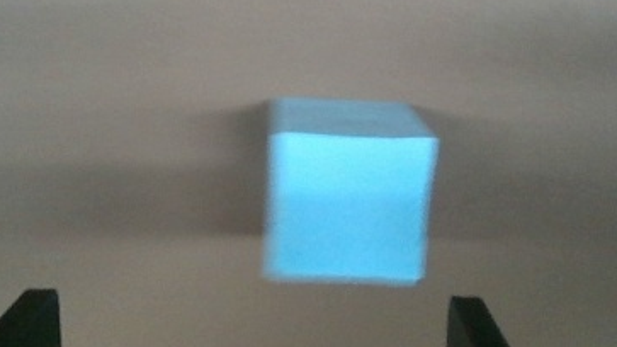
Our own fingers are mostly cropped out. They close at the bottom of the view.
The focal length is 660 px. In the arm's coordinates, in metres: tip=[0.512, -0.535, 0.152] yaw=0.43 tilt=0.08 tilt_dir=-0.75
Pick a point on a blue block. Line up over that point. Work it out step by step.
Blue block: pixel (349, 211)
Going straight down, the gripper lands at: (263, 165)
Gap right in the picture ≈ 0.034 m
Gap up in the picture ≈ -0.001 m
Picture right, in the arm's axes = (cos(yaw), sin(yaw)) = (cos(0.43), sin(0.43)) = (0.909, 0.417)
Picture up, in the arm's axes = (-sin(yaw), cos(yaw)) = (-0.417, 0.909)
Move = gap right · picture right + gap up · picture up = 0.034 · (0.909, 0.417) + (-0.001) · (-0.417, 0.909) = (0.031, 0.013) m
Goal = tip + move = (0.512, -0.535) + (0.031, 0.013) = (0.543, -0.522) m
Distance to move = √(0.031² + 0.013²) = 0.034 m
Lined up before the move (within 0.02 m)? 0.034 ≥ 0.02, so no
